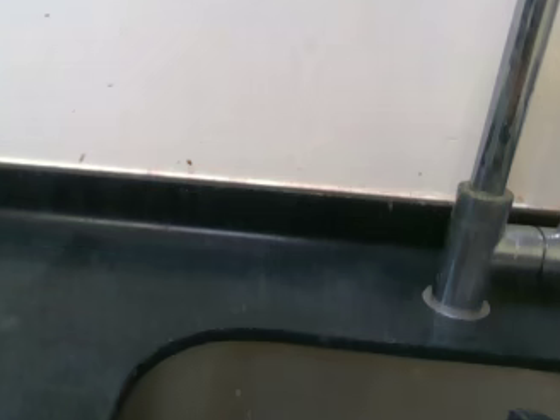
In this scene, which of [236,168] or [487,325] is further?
[236,168]

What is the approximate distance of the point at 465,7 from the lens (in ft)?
1.441

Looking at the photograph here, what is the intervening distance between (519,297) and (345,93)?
0.210m

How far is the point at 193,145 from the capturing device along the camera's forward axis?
48.6cm

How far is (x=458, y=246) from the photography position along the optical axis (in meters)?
0.401

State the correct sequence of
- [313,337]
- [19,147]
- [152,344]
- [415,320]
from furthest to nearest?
1. [19,147]
2. [415,320]
3. [313,337]
4. [152,344]

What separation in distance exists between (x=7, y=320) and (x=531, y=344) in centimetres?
35.8

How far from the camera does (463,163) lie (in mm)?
488

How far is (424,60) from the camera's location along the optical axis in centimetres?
45.6

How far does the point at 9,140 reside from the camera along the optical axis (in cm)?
49.0

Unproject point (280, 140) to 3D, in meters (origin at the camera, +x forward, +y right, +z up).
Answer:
(0.483, 0.000, 0.059)

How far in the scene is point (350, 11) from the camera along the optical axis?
44.1 cm

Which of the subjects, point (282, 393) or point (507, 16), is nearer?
point (282, 393)

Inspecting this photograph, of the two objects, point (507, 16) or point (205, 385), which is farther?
point (507, 16)

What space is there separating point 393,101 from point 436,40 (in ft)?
0.181

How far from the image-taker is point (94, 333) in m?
0.357

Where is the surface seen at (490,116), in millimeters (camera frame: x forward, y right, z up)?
(378, 135, 60)

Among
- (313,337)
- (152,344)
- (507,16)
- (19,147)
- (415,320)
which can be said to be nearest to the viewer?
(152,344)

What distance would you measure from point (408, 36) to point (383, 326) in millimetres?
224

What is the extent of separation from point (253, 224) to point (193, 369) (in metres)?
0.173

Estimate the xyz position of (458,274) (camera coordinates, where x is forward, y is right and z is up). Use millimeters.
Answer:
(406, 124, -46)

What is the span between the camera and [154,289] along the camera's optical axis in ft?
1.345

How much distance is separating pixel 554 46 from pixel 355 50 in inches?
5.95
